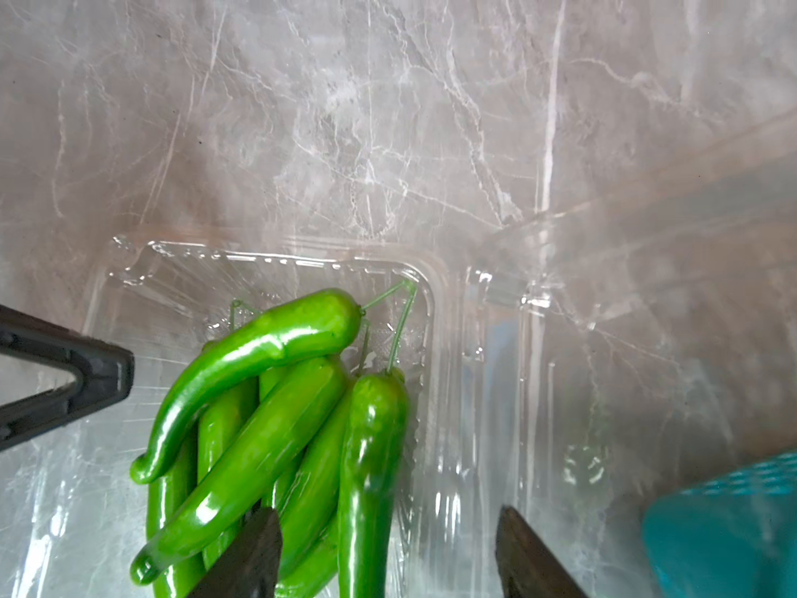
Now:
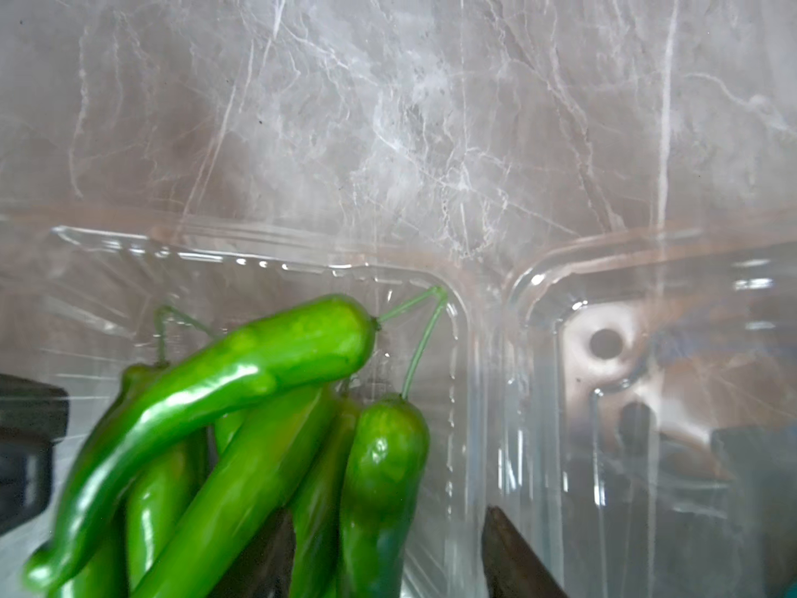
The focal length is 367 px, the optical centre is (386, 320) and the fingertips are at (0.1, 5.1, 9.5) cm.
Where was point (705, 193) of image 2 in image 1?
[587, 166]
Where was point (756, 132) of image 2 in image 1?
[638, 106]
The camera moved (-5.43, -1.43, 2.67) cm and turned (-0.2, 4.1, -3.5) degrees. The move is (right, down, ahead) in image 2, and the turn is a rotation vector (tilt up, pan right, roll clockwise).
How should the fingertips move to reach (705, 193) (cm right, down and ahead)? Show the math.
Same point in image 1: (587, 166)
Lens distortion: small
Corrected for the turn = (587, 166) rotated by (0.2, -4.1, 3.5) degrees = (563, 181)
Shift in x = 563 - 705 = -142 px
Pixels from centre = 563 - 386 = 177 px
Depth = (focal length * move right - pixels from centre * move ahead) / shift = (367 * (-5.43) - 177 * 2.67) / (-142) = (-1992.81 - 472.59) / (-142) = -2465.4 / (-142) = 17.4 cm
Right of the camera ≈ 15.2 cm
Down from the camera ≈ -5.6 cm
Offset = (right, down, depth) - fingertips = (15.2, -5.6, 17.4) - (0.1, 5.1, 9.5) = (15.1, -10.7, 7.9) cm
Between the fingers? no
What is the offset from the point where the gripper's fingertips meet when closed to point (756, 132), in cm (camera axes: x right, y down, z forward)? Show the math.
Same point in image 1: (638, 106)
Lens distortion: small
Corrected for the turn = (638, 106) rotated by (0.2, -4.1, 3.5) degrees = (613, 128)
Shift in x = 613 - 756 = -143 px
Pixels from centre = 613 - 386 = 227 px
Depth = (focal length * move right - pixels from centre * move ahead) / shift = (367 * (-5.43) - 227 * 2.67) / (-143) = (-1992.81 - 606.09) / (-143) = -2598.9 / (-143) = 18.2 cm
Right of the camera ≈ 18.5 cm
Down from the camera ≈ -8.7 cm
Offset = (right, down, depth) - fingertips = (18.5, -8.7, 18.2) - (0.1, 5.1, 9.5) = (18.4, -13.8, 8.7) cm
Between the fingers? no
